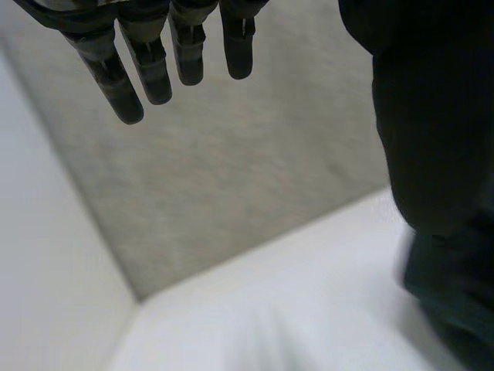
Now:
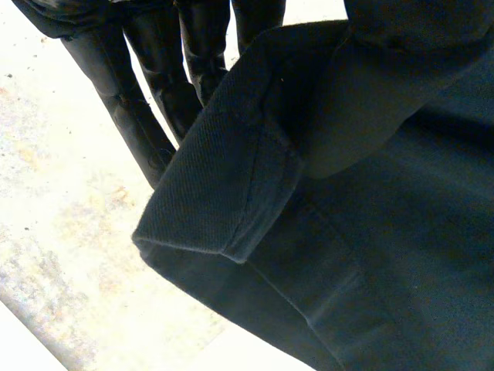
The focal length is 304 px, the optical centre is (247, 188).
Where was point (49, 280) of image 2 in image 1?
[99, 161]
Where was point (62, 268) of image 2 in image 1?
[112, 154]
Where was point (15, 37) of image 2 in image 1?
out of view
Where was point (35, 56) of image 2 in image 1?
out of view
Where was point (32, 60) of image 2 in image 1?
out of view
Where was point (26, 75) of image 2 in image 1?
out of view
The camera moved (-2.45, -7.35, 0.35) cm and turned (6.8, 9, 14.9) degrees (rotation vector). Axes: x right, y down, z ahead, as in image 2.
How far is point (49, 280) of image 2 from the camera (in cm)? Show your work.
In image 1: (99, 161)
Lens distortion: small
With the camera's turn undone = (99, 161) rotated by (-6.8, -9, -14.9) degrees = (37, 245)
Disparity in y = 245 − 280 = -35 px
Pixels from centre = 245 − 188 = 57 px
Depth = (focal length × move down − pixels from centre × move ahead) ÷ disparity = (304 × (-7.35) − 57 × 0.35) ÷ (-35) = (-2234.4 − 19.95) ÷ (-35) = -2254.35 ÷ (-35) = 64.4 cm
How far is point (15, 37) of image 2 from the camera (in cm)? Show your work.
In image 1: out of view, so can't triangulate
Estimated depth ≈ 63.1 cm
